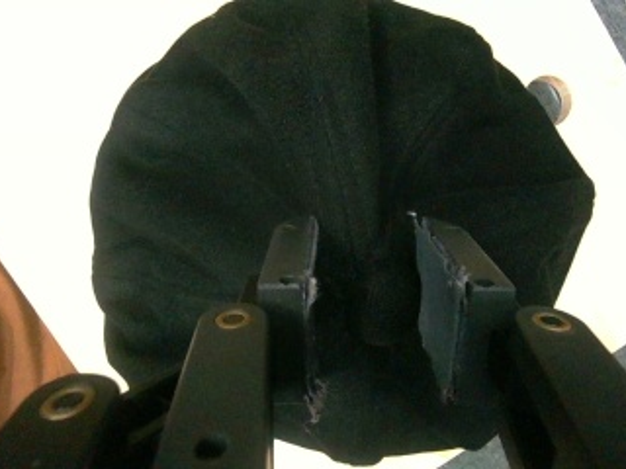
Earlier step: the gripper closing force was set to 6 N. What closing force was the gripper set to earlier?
6 N
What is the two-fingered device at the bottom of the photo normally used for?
It is used to grasp and hold objects.
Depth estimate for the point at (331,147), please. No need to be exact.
12 centimetres
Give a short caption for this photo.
Robot gripper above dark fabric on a white surface
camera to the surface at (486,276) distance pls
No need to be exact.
8 centimetres
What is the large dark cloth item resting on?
A white surface
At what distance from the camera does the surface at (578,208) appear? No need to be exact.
14 centimetres
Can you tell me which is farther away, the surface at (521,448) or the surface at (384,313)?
the surface at (384,313)
